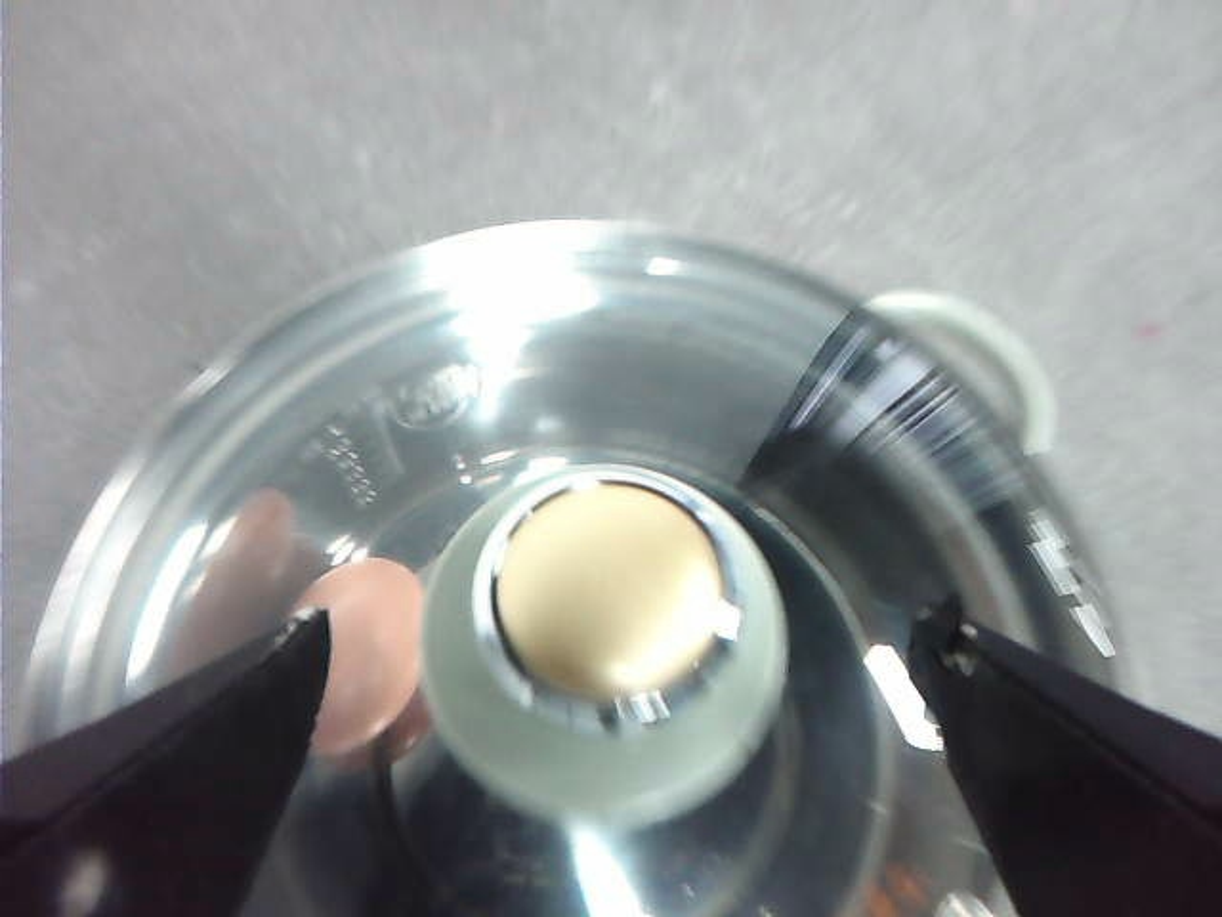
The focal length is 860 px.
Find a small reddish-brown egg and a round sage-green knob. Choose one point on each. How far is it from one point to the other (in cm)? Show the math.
Small reddish-brown egg: at (373, 652), depth ≈ 26.3 cm
Round sage-green knob: at (604, 648), depth ≈ 15.3 cm
Gap across the image ≈ 7.7 cm
Depth gap = 26.3 − 15.3 = 11.0 cm
Straight-line distance = √(gap across the image² + depth gap²) = √(7.7² + 11.0²) = 13.4 cm
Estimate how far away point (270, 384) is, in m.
0.237
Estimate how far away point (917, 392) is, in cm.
25.0
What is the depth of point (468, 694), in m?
0.166
